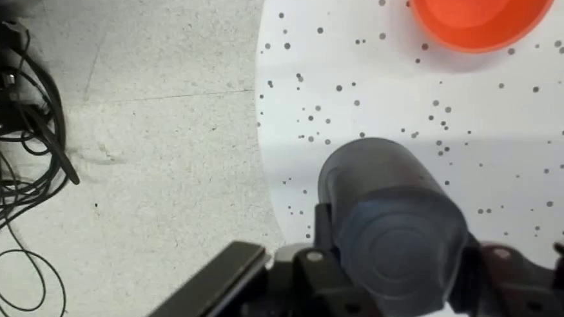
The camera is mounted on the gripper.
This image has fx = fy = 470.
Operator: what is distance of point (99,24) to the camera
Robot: 867 millimeters
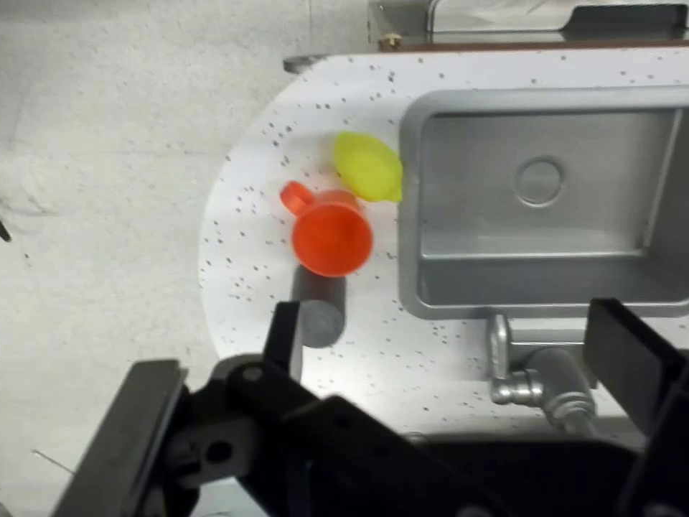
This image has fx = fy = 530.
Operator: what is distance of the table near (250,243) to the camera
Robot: 415 millimeters
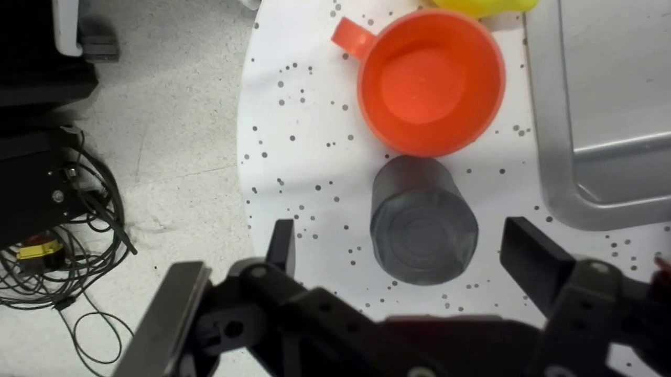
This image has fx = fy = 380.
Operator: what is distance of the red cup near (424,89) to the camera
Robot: 189 millimeters
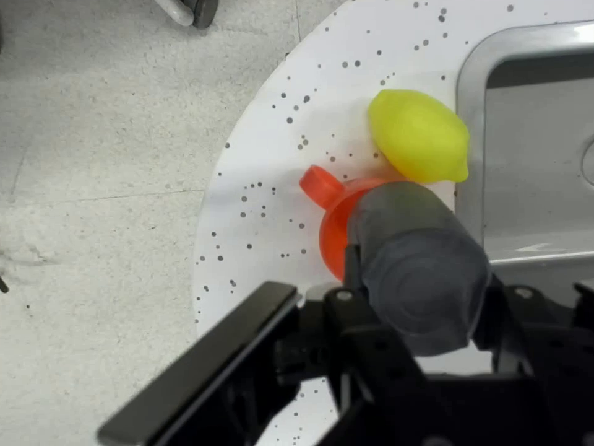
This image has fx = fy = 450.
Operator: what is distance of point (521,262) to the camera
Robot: 323 millimeters
